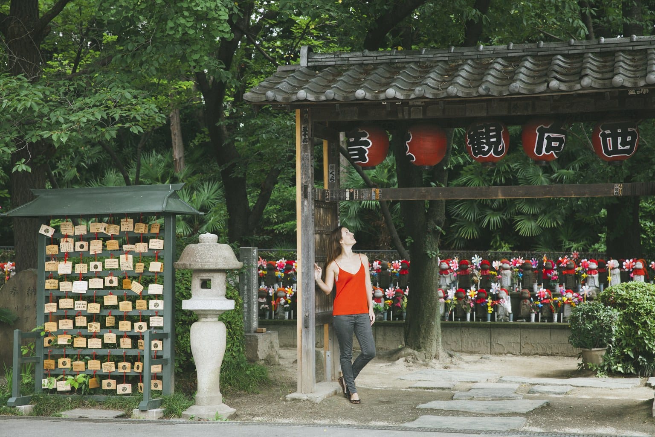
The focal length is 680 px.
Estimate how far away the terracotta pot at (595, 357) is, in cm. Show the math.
Opposite edges: (581, 351), (606, 351)
Actual size ~ 37.7 cm
Apparent size = 606 - 581 = 25 px
Distance from the camera = focal length * actual size / apparent size = 680 * 37.7 / 25 = 1025.4 cm
